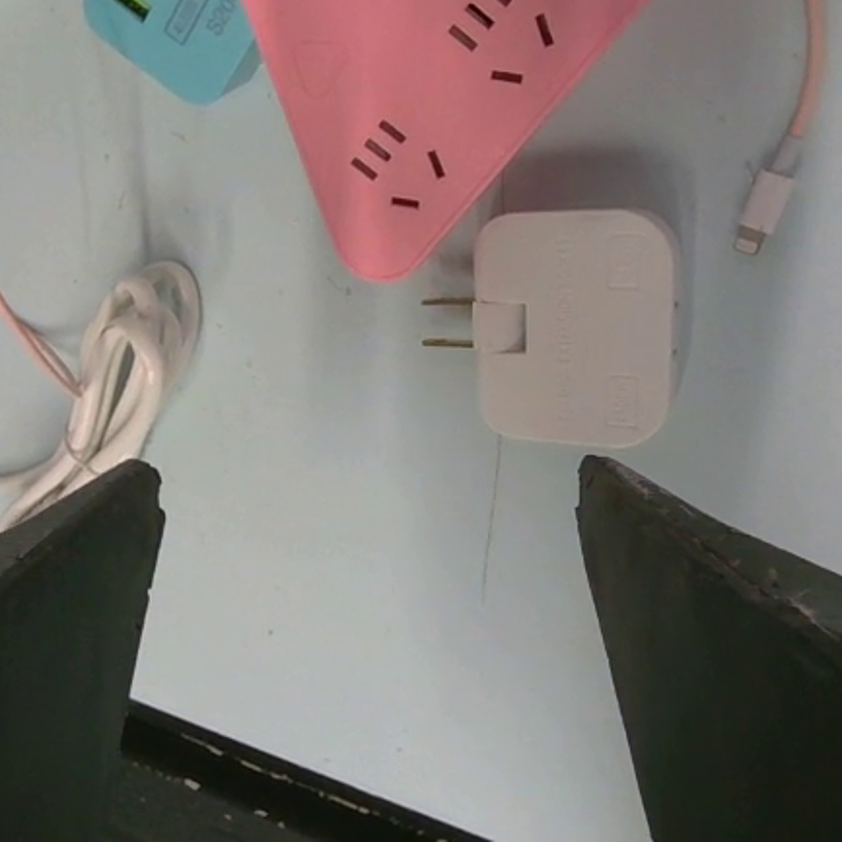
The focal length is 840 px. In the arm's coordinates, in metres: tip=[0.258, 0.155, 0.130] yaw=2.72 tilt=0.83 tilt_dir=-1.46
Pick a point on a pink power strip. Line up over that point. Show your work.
Pink power strip: at (434, 16)
Where the gripper would land: (544, 379)
Offset right in the image ≈ -0.020 m
Offset up in the image ≈ 0.092 m
Image right, in the arm's axes = (cos(yaw), sin(yaw)) = (cos(2.72), sin(2.72)) = (-0.912, 0.409)
Image up, in the arm's axes = (-sin(yaw), cos(yaw)) = (-0.409, -0.912)
Move = offset right × image right + offset up × image up = -0.020 × (-0.912, 0.409) + 0.092 × (-0.409, -0.912) = (-0.019, -0.092) m
Goal = tip + move = (0.258, 0.155) + (-0.019, -0.092) = (0.239, 0.063) m
Distance to move = √((-0.019)² + (-0.092)²) = 0.094 m
Lined up before the move (within 0.02 m)? 0.094 ≥ 0.02, so no
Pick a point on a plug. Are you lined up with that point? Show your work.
Plug: at (572, 341)
Where the gripper would land: (544, 379)
Offset right in the image ≈ 0.008 m
Offset up in the image ≈ 0.011 m
Image right, in the arm's axes = (cos(yaw), sin(yaw)) = (cos(2.72), sin(2.72)) = (-0.912, 0.409)
Image up, in the arm's axes = (-sin(yaw), cos(yaw)) = (-0.409, -0.912)
Move = offset right × image right + offset up × image up = 0.008 × (-0.912, 0.409) + 0.011 × (-0.409, -0.912) = (-0.012, -0.007) m
Goal = tip + move = (0.258, 0.155) + (-0.012, -0.007) = (0.246, 0.148) m
Distance to move = √((-0.012)² + (-0.007)²) = 0.014 m
Lined up (within 0.02 m)? 0.014 < 0.02, so yes
